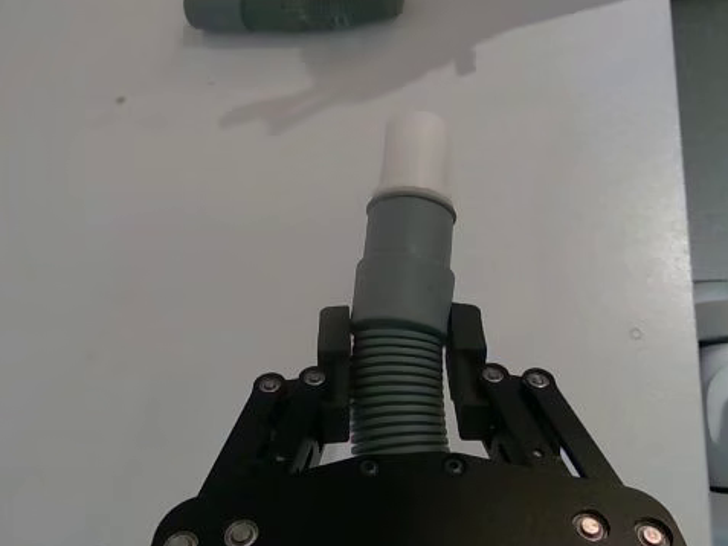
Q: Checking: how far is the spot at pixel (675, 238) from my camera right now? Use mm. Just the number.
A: 280
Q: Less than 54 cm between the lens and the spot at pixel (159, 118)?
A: Yes
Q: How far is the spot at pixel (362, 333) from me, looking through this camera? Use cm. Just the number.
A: 16.0
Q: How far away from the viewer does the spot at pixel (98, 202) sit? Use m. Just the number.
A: 0.324
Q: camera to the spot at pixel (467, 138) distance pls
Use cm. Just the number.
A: 31.2
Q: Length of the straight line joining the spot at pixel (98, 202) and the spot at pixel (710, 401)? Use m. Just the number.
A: 0.700
